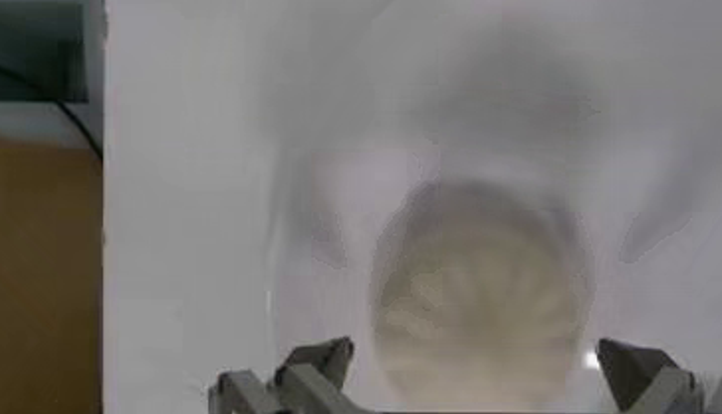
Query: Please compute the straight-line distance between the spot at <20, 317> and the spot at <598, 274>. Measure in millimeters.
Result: 1112mm.
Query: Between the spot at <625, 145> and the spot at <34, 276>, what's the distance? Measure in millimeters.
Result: 1092mm.
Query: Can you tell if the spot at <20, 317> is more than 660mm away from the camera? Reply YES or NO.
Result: YES.
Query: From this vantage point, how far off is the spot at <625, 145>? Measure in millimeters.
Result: 254mm.
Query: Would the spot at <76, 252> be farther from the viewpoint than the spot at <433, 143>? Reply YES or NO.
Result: YES.
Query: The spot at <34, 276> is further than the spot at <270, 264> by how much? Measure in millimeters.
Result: 872mm.
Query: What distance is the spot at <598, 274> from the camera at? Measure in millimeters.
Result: 259mm.
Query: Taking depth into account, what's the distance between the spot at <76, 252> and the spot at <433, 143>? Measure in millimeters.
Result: 988mm.
